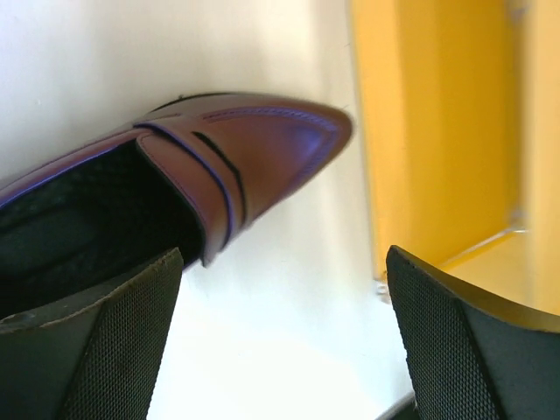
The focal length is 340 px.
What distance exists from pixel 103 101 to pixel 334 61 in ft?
0.704

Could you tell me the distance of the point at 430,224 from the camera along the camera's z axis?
0.442 meters

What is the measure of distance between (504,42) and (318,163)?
0.435m

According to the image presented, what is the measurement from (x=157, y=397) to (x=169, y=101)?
0.752 feet

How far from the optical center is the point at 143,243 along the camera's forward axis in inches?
8.82

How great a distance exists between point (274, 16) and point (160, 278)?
26.0 centimetres

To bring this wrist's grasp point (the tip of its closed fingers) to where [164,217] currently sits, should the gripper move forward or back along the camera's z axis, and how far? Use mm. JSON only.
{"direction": "forward", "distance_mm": 81}

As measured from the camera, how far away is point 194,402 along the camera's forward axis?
11.27 inches

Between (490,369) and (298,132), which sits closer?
(490,369)

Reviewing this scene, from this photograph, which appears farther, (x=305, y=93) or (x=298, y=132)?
(x=305, y=93)

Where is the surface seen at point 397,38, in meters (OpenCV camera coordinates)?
(0.125, -0.192, 0.378)

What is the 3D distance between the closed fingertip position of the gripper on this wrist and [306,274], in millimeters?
198

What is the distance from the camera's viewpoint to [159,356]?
0.407ft

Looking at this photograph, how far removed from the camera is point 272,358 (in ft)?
1.074

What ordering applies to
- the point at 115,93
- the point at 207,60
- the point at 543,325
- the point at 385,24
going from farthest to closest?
the point at 385,24, the point at 207,60, the point at 115,93, the point at 543,325

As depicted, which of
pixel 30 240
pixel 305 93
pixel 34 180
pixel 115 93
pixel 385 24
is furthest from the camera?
pixel 385 24

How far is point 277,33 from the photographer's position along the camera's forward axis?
29.8 centimetres

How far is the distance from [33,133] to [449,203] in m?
0.456

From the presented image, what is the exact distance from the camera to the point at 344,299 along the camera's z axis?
37.3 cm

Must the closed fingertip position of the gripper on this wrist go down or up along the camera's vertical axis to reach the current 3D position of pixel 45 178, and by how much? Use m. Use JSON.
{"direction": "up", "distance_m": 0.033}

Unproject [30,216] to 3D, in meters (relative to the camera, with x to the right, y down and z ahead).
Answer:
(-0.139, 0.003, 0.185)

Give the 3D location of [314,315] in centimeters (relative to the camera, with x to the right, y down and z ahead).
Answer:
(3.0, 10.6, 35.1)

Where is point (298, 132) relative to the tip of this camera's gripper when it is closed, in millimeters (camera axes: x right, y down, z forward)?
(12, -76, 100)

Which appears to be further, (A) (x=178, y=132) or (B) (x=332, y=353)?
(B) (x=332, y=353)

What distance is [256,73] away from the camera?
0.291 metres

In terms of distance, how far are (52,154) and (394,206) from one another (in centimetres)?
33.4

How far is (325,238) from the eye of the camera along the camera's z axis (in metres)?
0.351
